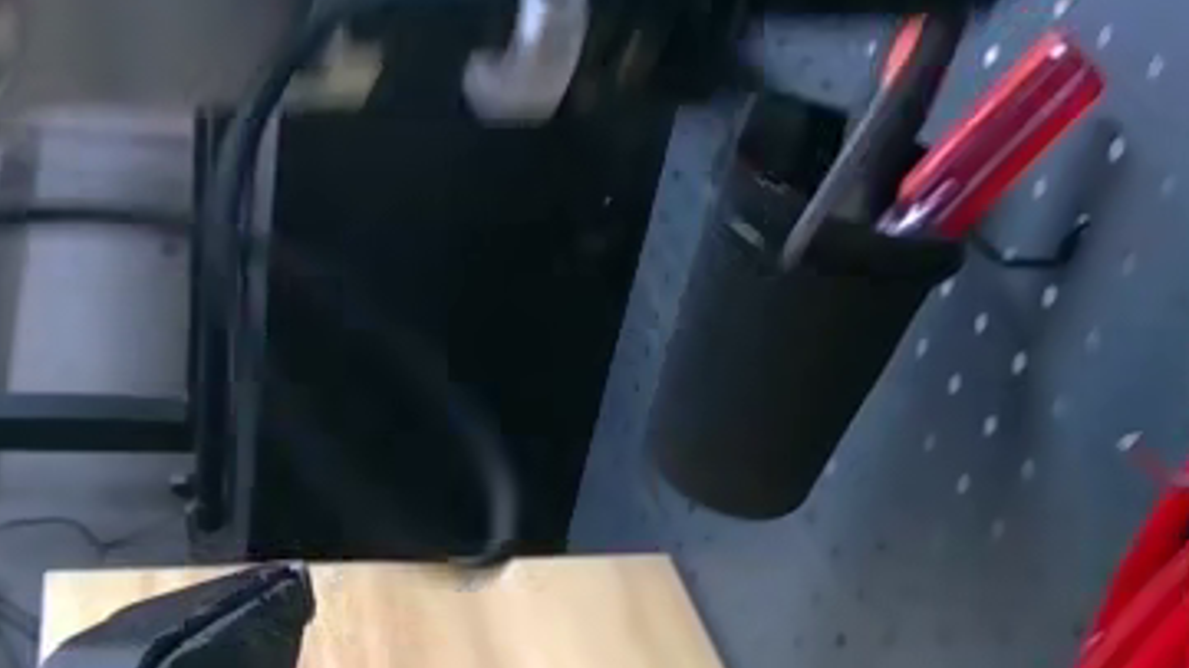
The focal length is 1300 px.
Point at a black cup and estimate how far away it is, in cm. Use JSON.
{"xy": [778, 353], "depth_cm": 38.0}
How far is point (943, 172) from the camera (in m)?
0.37
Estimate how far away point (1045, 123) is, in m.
0.35
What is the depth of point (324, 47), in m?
0.23
